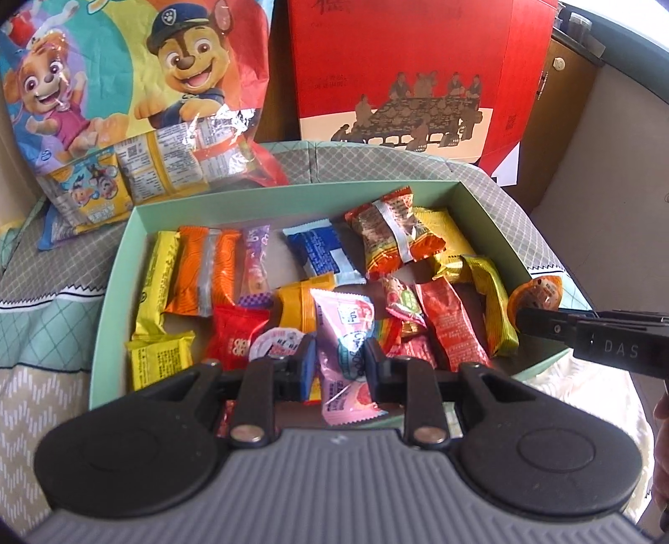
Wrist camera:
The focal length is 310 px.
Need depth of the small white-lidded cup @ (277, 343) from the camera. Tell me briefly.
Approximately 22.6 centimeters.
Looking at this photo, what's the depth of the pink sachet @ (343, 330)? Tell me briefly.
Depth: 14.7 centimeters.
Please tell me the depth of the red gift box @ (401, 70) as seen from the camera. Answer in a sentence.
That's 38.5 centimeters.
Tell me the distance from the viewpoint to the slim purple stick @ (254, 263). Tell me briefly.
Maybe 28.9 centimeters.
